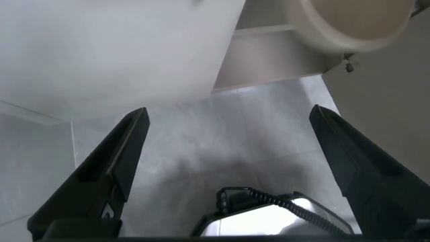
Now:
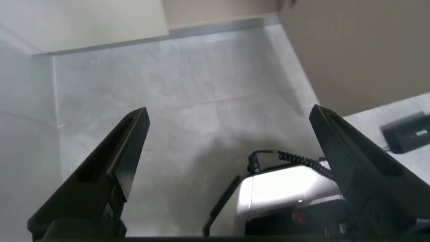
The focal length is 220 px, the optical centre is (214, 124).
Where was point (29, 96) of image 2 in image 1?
[50, 169]
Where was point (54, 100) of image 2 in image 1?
[73, 164]
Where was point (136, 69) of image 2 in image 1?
[167, 127]
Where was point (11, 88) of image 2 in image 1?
[33, 166]
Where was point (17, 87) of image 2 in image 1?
[39, 163]
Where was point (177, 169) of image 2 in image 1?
hidden
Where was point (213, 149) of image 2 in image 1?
hidden
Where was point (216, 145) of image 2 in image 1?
hidden
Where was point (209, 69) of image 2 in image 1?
[245, 126]
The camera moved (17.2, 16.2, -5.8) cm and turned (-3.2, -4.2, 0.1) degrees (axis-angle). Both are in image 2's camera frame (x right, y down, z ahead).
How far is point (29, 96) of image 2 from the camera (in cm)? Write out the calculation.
Same point in image 1: (50, 169)
Lens distortion: small
Without the rotation = (50, 169) rotated by (3.2, 4.2, -0.1) degrees = (75, 155)
Disparity in y = 155 - 96 = 59 px
Pixels from centre = 155 - 124 = 31 px
Depth = (focal length * move down - pixels from centre * move ahead) / disparity = (220 * 16.2 - 31 * (-5.8)) / 59 = (3564 - (-179.8)) / 59 = 3743.8 / 59 = 63.5 cm
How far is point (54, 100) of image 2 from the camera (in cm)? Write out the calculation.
Same point in image 1: (73, 164)
Lens distortion: small
Without the rotation = (73, 164) rotated by (3.2, 4.2, -0.1) degrees = (96, 150)
Disparity in y = 150 - 100 = 50 px
Pixels from centre = 150 - 124 = 26 px
Depth = (focal length * move down - pixels from centre * move ahead) / disparity = (220 * 16.2 - 26 * (-5.8)) / 50 = (3564 - (-150.8)) / 50 = 3714.8 / 50 = 74.3 cm
